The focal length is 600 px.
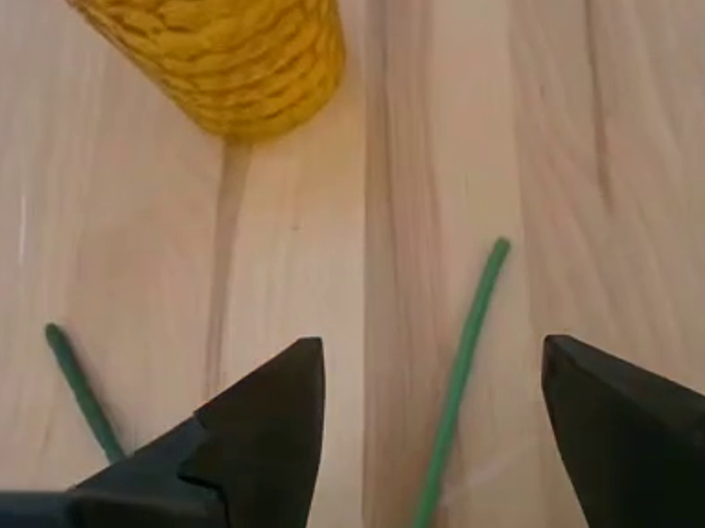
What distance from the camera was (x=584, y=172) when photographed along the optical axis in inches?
6.91

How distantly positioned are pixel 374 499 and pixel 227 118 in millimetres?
118

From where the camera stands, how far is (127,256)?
191mm

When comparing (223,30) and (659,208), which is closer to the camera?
(223,30)

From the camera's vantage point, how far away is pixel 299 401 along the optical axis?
88mm

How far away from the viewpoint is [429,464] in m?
0.16

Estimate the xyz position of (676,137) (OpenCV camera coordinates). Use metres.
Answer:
(0.097, -0.038, 0.174)

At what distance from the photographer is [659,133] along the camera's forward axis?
0.17m

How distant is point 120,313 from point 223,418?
0.12 metres

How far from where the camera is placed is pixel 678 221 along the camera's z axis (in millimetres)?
167

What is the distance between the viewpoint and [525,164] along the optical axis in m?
0.18

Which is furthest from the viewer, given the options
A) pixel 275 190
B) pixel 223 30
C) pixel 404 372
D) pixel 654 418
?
pixel 275 190

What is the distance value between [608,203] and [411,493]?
10.0 cm

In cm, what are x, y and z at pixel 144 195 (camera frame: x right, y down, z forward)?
(-6.8, -2.2, 19.7)

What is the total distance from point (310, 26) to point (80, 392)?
0.406ft

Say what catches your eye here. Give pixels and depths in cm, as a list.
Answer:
- yellow vase [196,21]: 13.6 cm

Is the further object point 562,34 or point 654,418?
point 562,34

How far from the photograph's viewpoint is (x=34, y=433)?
179 mm
